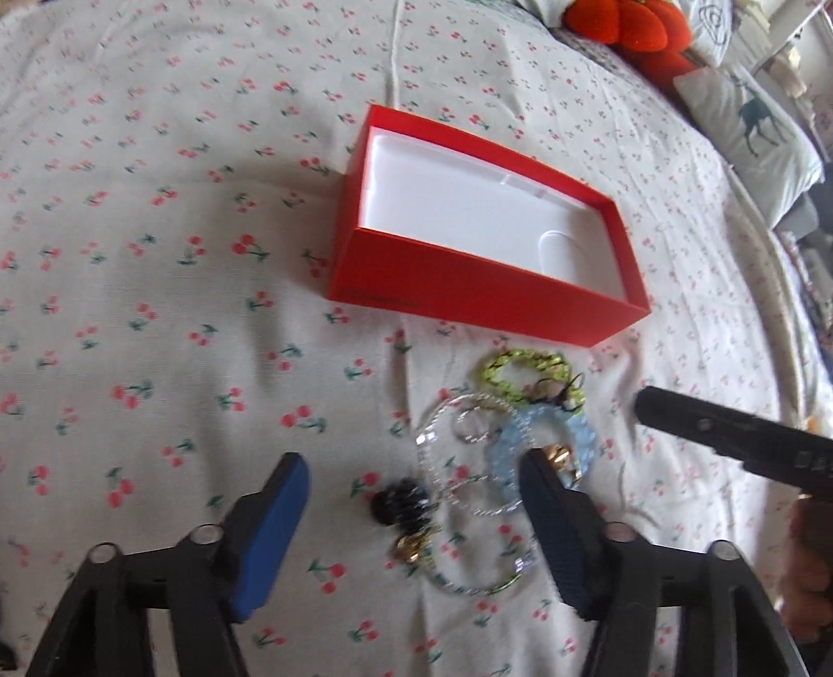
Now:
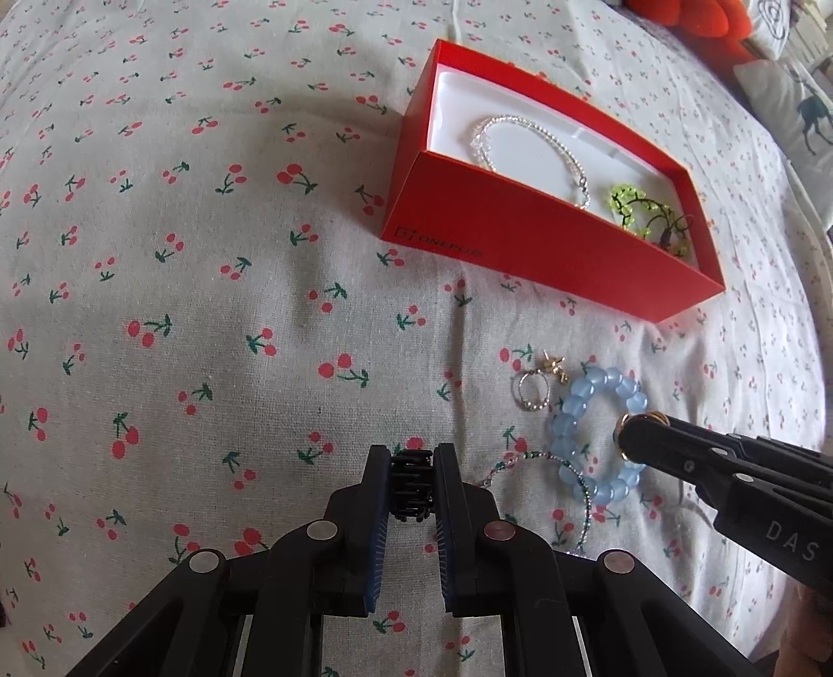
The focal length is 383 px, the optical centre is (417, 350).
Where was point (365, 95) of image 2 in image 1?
[308, 157]
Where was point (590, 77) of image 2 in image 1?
[523, 112]
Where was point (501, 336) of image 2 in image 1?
[439, 377]
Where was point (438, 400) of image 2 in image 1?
[389, 438]
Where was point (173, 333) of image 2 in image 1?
[154, 395]
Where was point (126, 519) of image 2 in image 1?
hidden
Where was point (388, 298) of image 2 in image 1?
[336, 353]
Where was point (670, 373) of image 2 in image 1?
[607, 392]
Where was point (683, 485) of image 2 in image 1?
[623, 493]
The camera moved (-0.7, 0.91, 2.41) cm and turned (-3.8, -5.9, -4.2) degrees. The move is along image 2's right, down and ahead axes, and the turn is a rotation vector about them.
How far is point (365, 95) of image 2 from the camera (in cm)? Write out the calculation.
Same point in image 1: (308, 157)
Lens distortion: too large to triangulate
Depth by eye: about 18.3 cm
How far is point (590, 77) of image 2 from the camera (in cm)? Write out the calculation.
Same point in image 1: (523, 112)
Lens distortion: too large to triangulate
Depth by eye: about 26.4 cm
